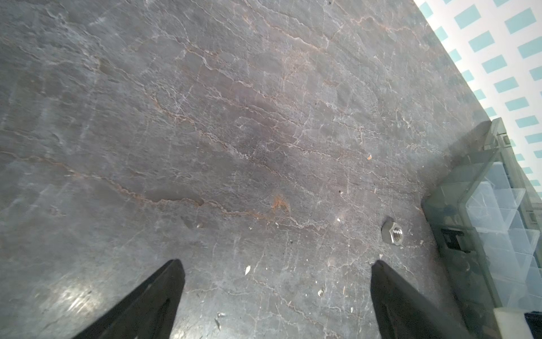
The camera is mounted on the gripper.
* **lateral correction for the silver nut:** right
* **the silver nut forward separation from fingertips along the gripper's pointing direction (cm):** 10.6
